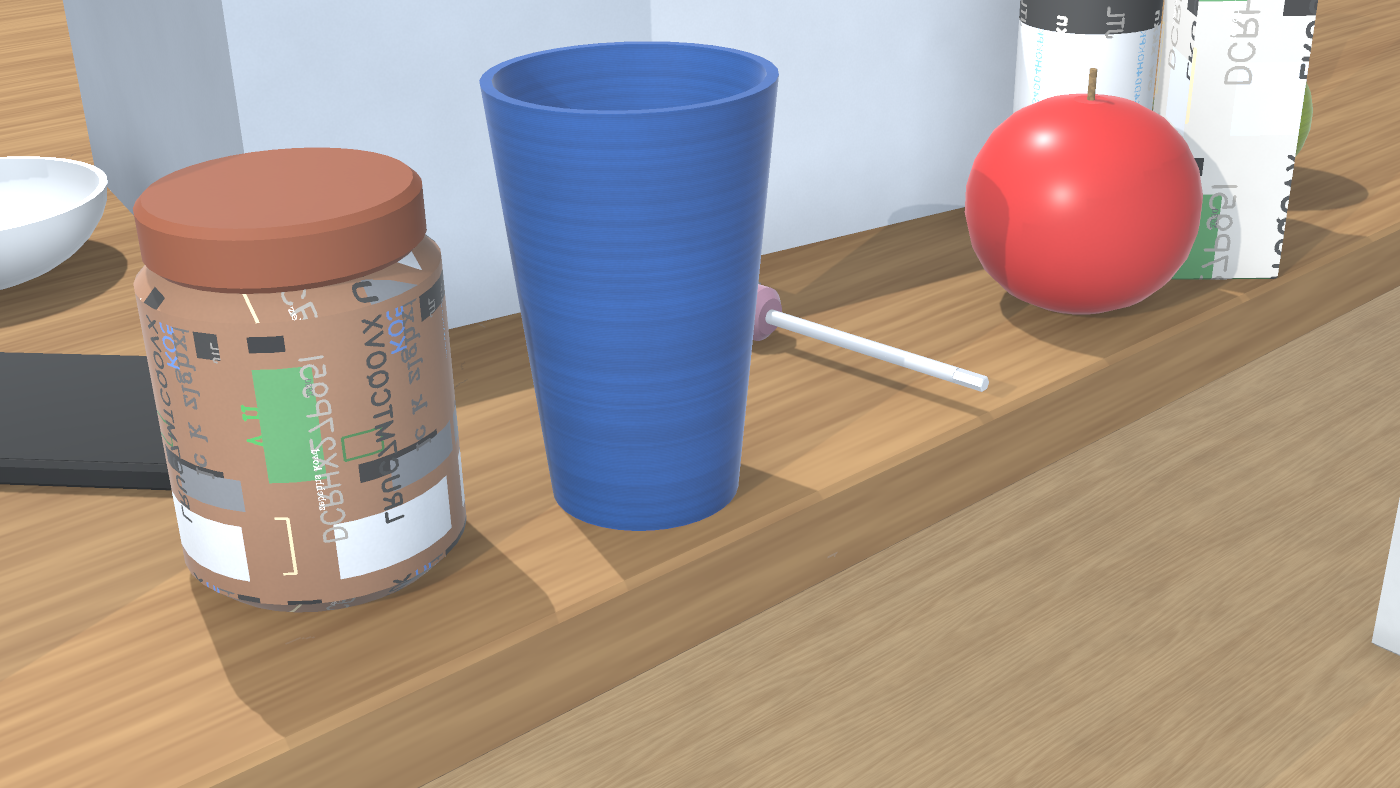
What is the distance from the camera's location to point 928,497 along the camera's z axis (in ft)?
1.51

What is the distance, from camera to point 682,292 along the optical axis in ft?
1.24

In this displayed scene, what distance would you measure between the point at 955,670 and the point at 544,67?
56.90 inches

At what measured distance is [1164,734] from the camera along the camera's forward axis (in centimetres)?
164.8

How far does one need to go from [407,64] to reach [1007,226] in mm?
200

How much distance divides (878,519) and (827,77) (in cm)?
20.6

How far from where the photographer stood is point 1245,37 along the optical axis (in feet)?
1.73

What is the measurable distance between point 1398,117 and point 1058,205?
347mm

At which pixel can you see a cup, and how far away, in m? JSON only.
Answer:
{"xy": [636, 264], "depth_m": 0.371}

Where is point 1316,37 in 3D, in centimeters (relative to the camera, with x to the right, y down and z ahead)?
(35.9, -20.7, 91.0)

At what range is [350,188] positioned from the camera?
36.0 centimetres

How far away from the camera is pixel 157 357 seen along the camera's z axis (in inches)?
14.02

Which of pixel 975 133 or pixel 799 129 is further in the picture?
pixel 975 133

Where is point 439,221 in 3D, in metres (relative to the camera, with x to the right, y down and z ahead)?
(-0.087, -0.057, 0.521)

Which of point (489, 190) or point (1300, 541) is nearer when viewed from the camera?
point (489, 190)

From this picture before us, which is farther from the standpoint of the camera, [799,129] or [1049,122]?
[799,129]

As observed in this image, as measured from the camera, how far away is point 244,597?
1.221ft

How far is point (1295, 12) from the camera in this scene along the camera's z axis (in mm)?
524
